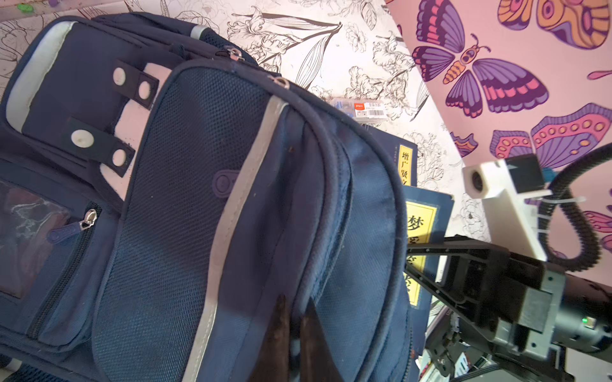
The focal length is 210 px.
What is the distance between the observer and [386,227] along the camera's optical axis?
99 millimetres

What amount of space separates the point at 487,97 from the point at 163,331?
69.1cm

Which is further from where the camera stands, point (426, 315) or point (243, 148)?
point (426, 315)

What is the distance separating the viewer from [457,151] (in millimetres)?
532

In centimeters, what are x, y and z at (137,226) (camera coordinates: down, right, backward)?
(2.5, -10.5, -14.4)

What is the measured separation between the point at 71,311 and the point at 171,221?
14.0cm

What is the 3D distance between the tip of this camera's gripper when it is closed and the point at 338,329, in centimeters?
2.2

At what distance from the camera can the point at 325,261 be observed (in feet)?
0.28

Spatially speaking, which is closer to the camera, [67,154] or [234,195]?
[234,195]

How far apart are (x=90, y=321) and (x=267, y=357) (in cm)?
21.1

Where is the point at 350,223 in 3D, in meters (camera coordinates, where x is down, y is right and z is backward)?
(0.015, 0.024, -0.094)

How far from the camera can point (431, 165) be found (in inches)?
19.33

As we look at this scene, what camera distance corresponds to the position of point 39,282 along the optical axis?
178mm

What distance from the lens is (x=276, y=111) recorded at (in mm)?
104

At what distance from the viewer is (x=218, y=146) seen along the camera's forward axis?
11.8 cm

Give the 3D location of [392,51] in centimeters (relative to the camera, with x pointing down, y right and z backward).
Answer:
(-29.6, 23.1, -50.0)

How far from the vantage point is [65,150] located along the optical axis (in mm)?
196

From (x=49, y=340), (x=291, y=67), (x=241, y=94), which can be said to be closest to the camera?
(x=241, y=94)

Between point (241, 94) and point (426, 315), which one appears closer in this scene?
point (241, 94)

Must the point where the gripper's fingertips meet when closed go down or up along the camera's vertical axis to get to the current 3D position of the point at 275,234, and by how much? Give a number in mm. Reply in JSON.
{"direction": "up", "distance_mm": 29}

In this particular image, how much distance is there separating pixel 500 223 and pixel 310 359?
0.23 meters

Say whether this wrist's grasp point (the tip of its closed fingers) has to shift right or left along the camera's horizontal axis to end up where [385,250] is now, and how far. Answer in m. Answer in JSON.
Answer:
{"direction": "right", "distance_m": 0.043}

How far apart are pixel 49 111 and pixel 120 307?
0.20m

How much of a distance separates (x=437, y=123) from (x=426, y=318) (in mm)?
459

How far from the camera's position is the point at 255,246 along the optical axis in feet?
0.36

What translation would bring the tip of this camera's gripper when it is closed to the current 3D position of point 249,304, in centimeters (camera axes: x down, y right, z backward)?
(0.6, -2.2, -1.7)

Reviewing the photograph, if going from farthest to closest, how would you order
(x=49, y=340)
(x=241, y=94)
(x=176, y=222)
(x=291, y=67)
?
(x=291, y=67), (x=49, y=340), (x=176, y=222), (x=241, y=94)
